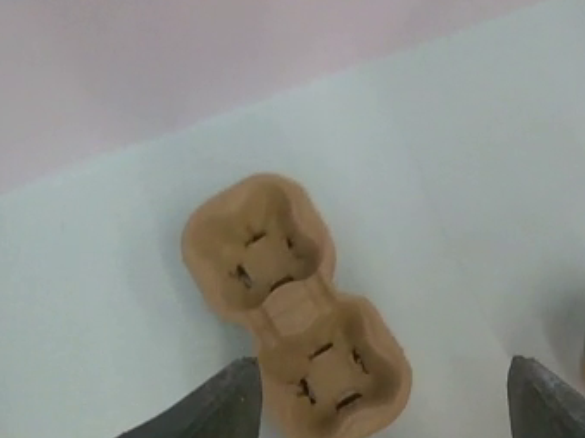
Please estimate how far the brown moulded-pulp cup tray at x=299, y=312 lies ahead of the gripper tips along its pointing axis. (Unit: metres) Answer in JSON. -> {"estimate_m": 0.219}
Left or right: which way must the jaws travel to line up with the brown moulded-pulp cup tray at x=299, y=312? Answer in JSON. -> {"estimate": "left"}
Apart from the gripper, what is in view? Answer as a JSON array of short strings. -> ["brown two-cup moulded tray", "pale whitish surface", "pinkish area", "sliver of something tan"]
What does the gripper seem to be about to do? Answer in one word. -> Grasping
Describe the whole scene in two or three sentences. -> A brown moulded tray with two joined cup-shaped hollows rests on a pale, whitish surface, with a pinkish area beyond its edge at the top. Two dark gripper fingers come in from the bottom of the view. A sliver of something tan shows at the right edge.
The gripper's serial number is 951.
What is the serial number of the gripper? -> The gripper's serial number is 951.
